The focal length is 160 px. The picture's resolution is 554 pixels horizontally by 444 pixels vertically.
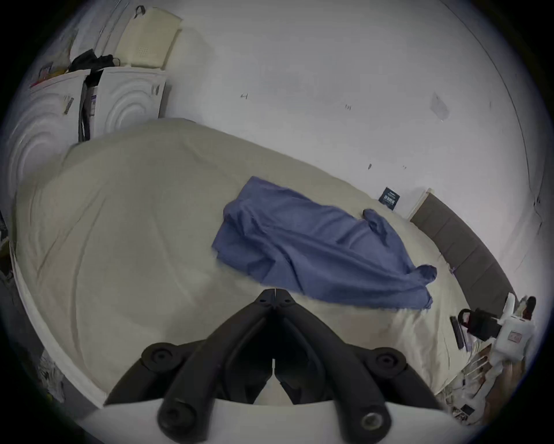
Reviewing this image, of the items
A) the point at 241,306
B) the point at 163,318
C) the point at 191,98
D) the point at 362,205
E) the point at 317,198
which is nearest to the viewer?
the point at 163,318

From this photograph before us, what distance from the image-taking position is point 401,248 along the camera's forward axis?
0.452 m

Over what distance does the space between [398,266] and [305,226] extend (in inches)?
13.19

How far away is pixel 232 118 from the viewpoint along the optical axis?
93.4 centimetres

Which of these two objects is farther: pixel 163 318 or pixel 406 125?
pixel 406 125

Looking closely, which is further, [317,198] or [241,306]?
[317,198]

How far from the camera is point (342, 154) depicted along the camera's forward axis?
3.266ft

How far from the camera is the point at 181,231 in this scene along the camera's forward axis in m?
0.238

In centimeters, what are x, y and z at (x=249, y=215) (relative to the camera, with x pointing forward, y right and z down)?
(30.7, -5.4, -1.4)

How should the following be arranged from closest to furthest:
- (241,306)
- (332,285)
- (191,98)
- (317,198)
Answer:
(241,306)
(332,285)
(317,198)
(191,98)

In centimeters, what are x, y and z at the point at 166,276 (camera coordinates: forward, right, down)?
(17.5, -14.4, 7.1)

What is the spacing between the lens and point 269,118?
0.918 meters

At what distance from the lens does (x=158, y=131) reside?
54.4cm

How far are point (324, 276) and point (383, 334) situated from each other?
0.172 meters

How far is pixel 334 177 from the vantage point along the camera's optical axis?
1027mm

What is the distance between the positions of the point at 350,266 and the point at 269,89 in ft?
3.538

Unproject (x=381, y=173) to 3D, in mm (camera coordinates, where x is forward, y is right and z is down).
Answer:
(1020, 771, -368)

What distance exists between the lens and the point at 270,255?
0.841ft

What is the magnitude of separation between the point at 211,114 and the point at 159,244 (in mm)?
1103

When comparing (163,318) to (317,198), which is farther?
(317,198)

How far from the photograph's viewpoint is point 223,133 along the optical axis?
916 millimetres

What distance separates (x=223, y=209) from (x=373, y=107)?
3.718ft

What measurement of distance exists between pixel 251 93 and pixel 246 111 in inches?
4.98
